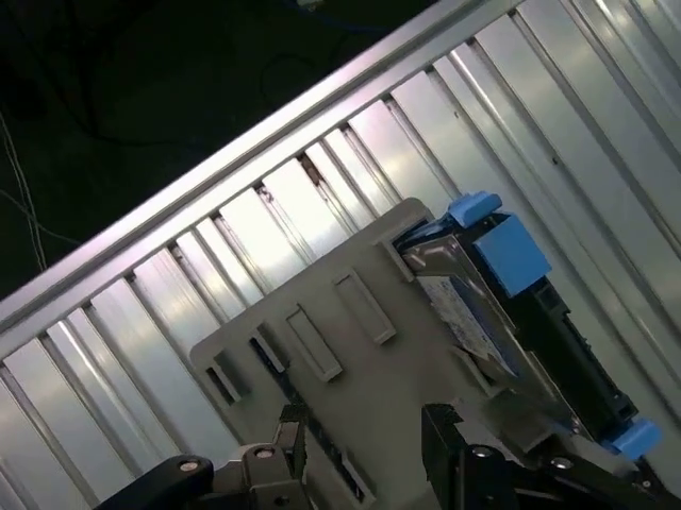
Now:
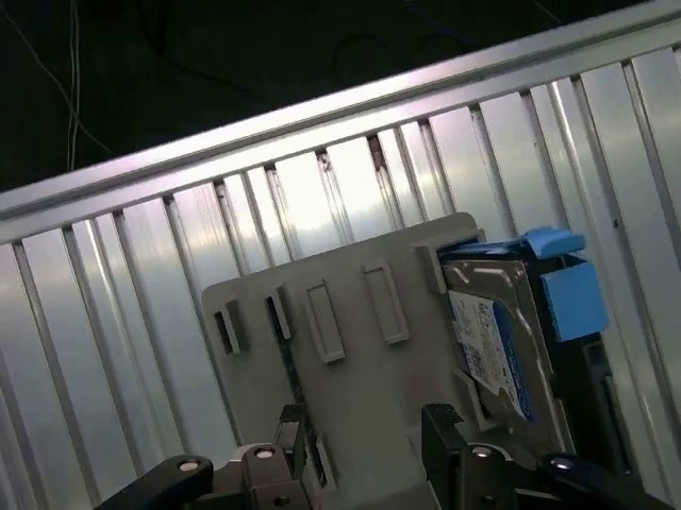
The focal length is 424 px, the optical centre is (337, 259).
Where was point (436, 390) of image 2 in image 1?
[440, 373]
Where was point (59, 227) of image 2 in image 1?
[35, 337]
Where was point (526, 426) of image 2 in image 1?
[520, 383]
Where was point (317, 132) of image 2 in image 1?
[250, 167]
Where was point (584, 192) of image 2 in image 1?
[516, 142]
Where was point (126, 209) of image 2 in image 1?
[93, 299]
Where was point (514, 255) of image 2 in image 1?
[447, 230]
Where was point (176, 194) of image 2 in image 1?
[136, 270]
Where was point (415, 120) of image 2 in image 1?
[336, 127]
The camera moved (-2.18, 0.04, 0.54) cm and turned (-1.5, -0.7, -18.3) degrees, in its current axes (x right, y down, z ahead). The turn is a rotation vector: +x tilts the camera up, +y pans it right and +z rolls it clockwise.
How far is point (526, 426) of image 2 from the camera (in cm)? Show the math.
In image 1: (520, 383)
Lens distortion: small
Corrected for the turn = (520, 383) rotated by (1.5, 0.7, 18.3) degrees = (478, 423)
Disparity in x = 478 - 526 = -48 px
Pixels from centre = 478 - 337 = 141 px
Depth = (focal length * move right - pixels from centre * move ahead) / disparity = (424 * (-2.18) - 141 * 0.54) / (-48) = (-924.32 - 76.14) / (-48) = -1000.46 / (-48) = 20.8 cm
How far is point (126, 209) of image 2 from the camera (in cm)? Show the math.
In image 1: (93, 299)
Lens distortion: small
Corrected for the turn = (93, 299) rotated by (1.5, 0.7, 18.3) degrees = (101, 211)
Disparity in x = 101 - 126 = -25 px
Pixels from centre = 101 - 337 = -236 px
Depth = (focal length * move right - pixels from centre * move ahead) / disparity = (424 * (-2.18) - (-236) * 0.54) / (-25) = (-924.32 - (-127.44)) / (-25) = -796.88 / (-25) = 31.9 cm
